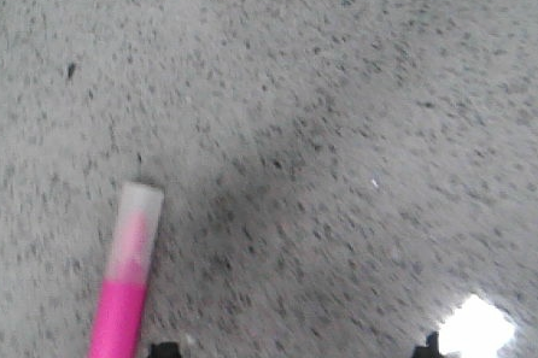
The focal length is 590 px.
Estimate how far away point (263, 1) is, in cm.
23.5
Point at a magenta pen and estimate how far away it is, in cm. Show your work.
Location: (121, 312)
Edge pixels: (99, 300), (143, 308)
Apparent span = sqrt((143 - 99)**2 + (308 - 300)**2) = 45 px
Actual span ~ 1.6 cm
Depth = focal length * actual span / apparent span = 590 * 1.6 / 45 = 21.0 cm
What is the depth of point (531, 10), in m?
0.225
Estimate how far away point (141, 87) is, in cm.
23.5
